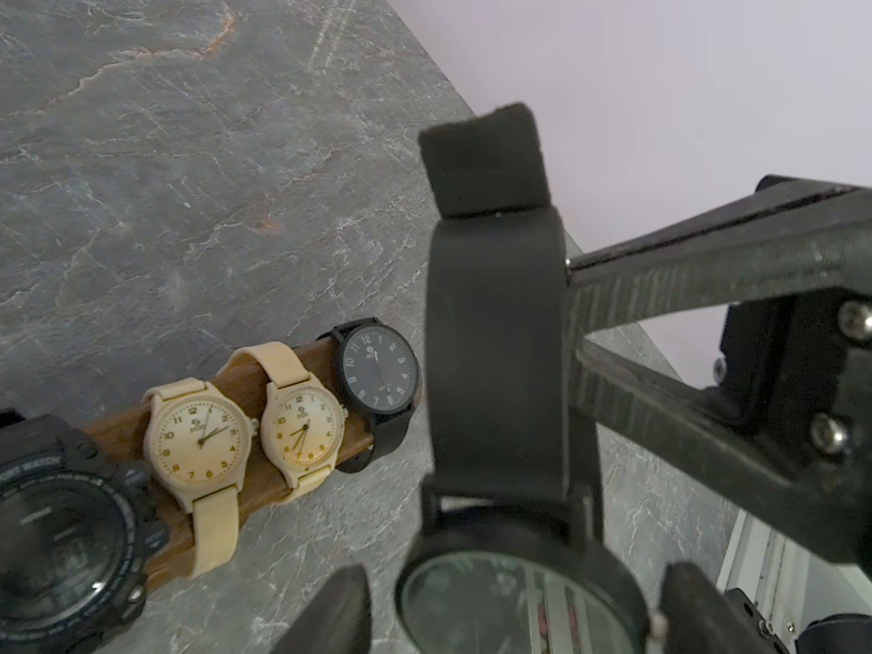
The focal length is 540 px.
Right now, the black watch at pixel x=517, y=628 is 1.5 cm from the gripper tips.
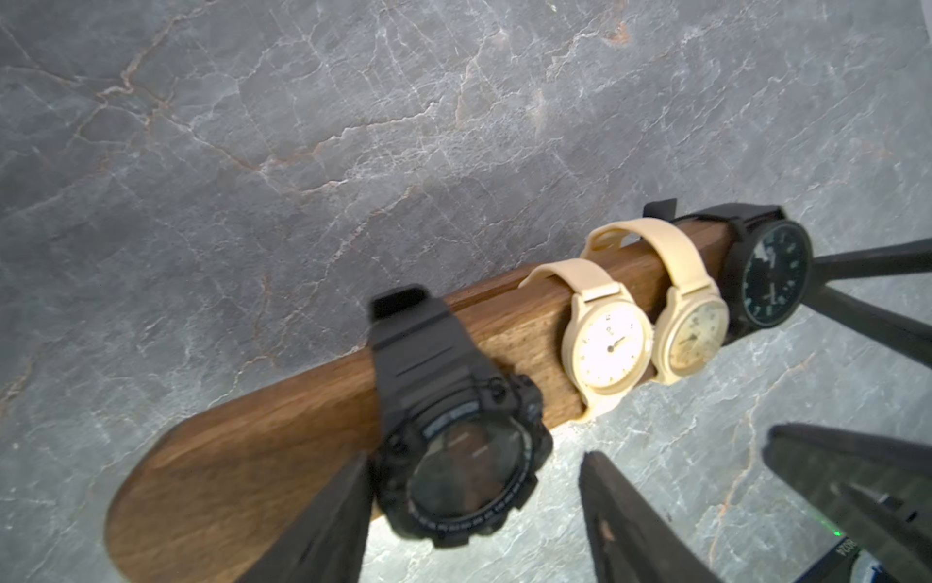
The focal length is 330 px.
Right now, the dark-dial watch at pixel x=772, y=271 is 13.0 cm from the gripper tips.
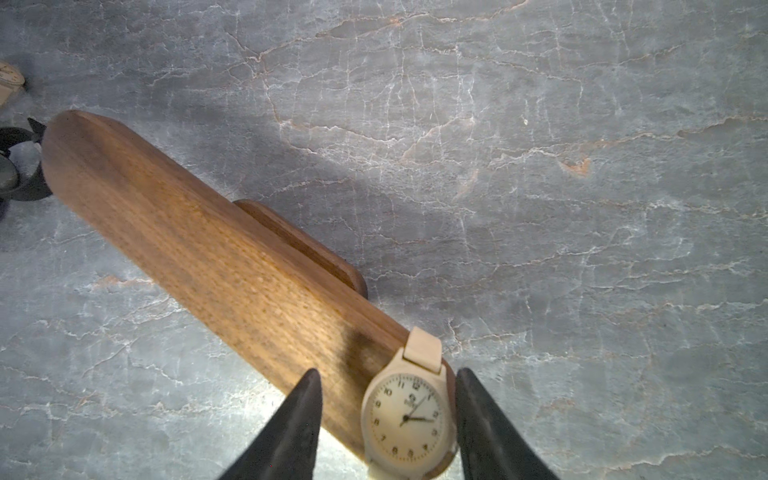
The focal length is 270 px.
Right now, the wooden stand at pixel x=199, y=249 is 9.9 cm from the gripper tips.
